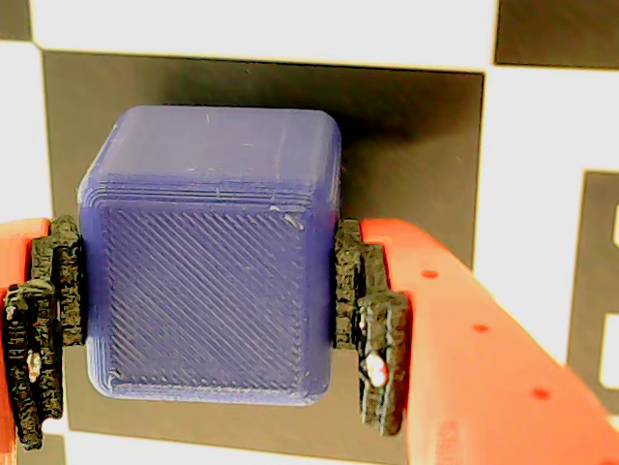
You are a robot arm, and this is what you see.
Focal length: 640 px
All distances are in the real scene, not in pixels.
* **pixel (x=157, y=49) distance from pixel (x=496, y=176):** 2.8 cm
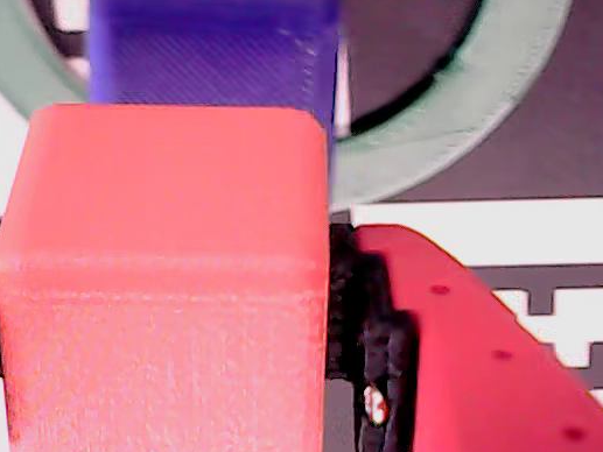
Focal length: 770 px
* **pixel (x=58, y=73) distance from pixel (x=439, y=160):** 5.1 cm
